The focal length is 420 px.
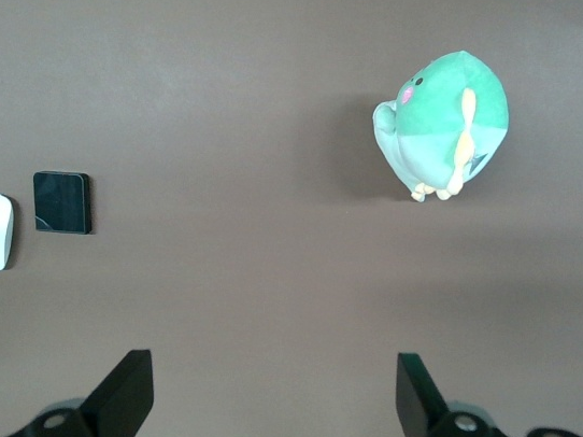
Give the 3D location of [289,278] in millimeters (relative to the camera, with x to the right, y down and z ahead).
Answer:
(-2, 84, 589)

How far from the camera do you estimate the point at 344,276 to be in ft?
1.907

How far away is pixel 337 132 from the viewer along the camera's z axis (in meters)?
0.546

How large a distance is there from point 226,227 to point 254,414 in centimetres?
29.2

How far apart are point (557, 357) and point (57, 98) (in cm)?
78.4

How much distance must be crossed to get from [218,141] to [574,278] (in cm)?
51.9

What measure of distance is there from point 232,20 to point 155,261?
34.4 cm

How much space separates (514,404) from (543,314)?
0.141 m

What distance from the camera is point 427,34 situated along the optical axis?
20.16 inches

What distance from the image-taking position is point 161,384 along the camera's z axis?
64.0 centimetres

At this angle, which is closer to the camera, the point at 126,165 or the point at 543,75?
the point at 543,75

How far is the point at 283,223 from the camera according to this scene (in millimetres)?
575

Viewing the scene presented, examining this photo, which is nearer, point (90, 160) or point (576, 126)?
point (576, 126)

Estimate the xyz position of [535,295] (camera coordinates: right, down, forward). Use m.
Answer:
(0.337, 0.106, 0.561)

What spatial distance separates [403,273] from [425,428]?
474 millimetres

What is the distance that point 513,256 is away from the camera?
0.554 meters

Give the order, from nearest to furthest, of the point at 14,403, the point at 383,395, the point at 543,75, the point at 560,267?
the point at 543,75
the point at 560,267
the point at 383,395
the point at 14,403

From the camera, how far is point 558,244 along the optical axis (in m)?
0.545

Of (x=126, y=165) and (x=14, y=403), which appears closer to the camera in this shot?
(x=126, y=165)

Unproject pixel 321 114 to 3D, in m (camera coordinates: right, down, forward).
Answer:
(0.039, -0.136, 0.543)

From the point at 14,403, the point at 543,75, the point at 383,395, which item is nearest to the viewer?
the point at 543,75

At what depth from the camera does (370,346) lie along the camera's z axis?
597mm

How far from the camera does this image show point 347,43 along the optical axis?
1.717 feet
